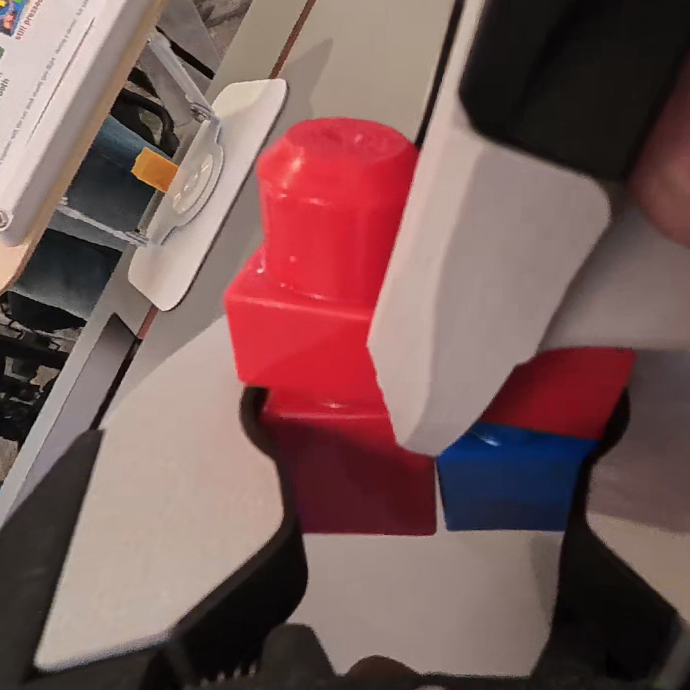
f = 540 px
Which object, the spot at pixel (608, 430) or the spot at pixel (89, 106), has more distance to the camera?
The spot at pixel (89, 106)
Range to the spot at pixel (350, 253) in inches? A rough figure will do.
3 inches
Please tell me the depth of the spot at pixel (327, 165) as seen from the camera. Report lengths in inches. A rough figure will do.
3 inches
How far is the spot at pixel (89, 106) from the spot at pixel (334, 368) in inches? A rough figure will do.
15 inches
